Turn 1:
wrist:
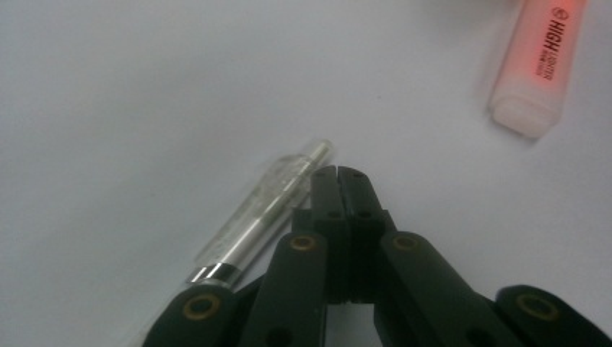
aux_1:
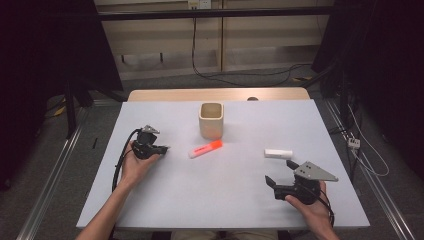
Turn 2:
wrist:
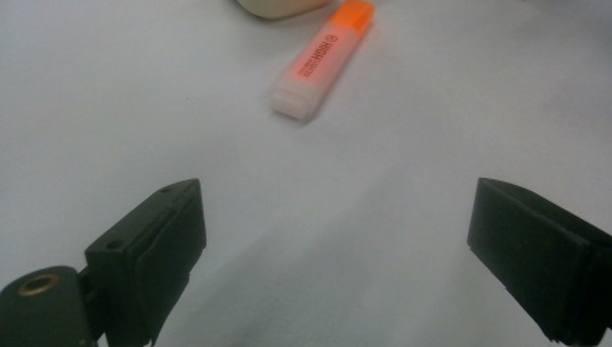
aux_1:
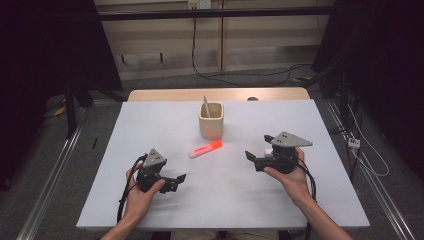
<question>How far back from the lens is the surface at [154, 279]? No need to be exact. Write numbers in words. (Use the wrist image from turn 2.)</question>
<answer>Seven centimetres</answer>
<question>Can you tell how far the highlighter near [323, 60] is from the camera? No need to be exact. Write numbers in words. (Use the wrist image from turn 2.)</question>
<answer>Eighteen centimetres</answer>
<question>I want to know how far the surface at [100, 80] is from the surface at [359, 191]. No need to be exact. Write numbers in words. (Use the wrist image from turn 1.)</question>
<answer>Eleven centimetres</answer>
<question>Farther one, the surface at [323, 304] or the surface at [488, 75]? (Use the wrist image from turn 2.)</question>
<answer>The surface at [488, 75]</answer>
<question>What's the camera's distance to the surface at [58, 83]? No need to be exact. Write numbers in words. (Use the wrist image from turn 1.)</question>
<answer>Twelve centimetres</answer>
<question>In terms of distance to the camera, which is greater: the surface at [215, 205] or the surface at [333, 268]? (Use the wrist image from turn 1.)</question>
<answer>The surface at [215, 205]</answer>
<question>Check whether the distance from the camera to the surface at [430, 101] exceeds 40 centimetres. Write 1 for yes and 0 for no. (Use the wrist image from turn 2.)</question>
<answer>0</answer>
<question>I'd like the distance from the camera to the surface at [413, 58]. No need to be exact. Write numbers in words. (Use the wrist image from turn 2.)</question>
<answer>Twenty-one centimetres</answer>
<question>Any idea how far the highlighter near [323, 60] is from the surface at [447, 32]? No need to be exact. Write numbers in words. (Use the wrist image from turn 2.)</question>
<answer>Eleven centimetres</answer>
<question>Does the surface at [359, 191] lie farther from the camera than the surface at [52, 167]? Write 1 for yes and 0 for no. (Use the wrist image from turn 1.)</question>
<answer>0</answer>
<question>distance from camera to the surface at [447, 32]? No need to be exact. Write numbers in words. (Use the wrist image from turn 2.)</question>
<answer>Twenty-three centimetres</answer>
